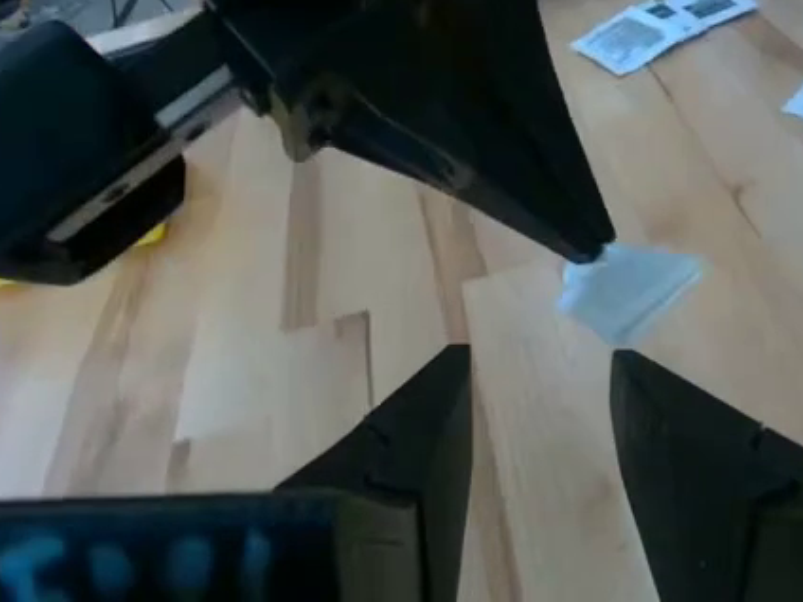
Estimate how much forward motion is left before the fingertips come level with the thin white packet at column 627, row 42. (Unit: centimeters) 32.1 cm.
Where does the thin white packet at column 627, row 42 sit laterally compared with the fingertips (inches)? Right by 3.0 in.
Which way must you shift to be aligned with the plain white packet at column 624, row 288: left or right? Right.
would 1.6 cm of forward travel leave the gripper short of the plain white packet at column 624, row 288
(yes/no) Yes.
